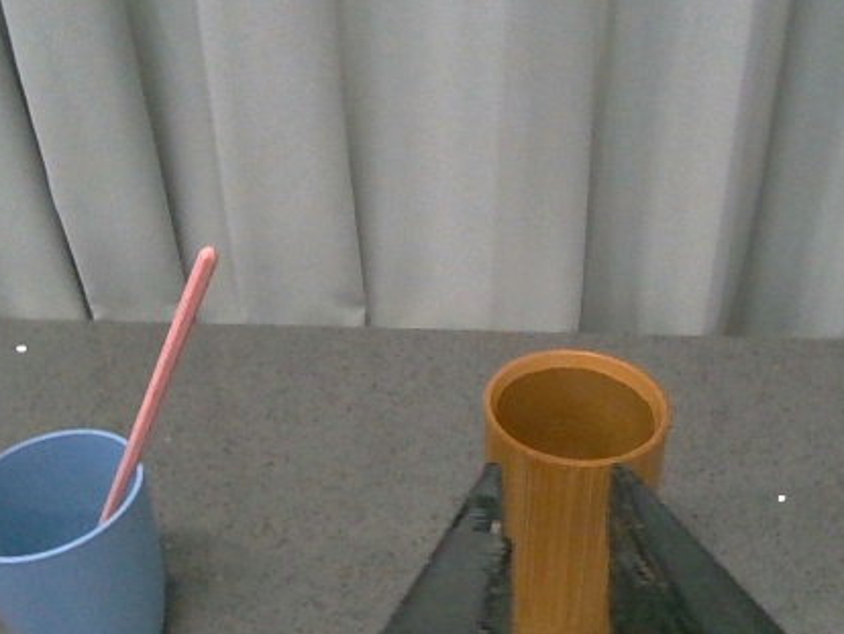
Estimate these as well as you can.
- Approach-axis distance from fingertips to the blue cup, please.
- About 15.3 cm
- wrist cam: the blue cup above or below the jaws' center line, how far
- Down 19.9 cm
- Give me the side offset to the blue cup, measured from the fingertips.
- Left 17.1 cm
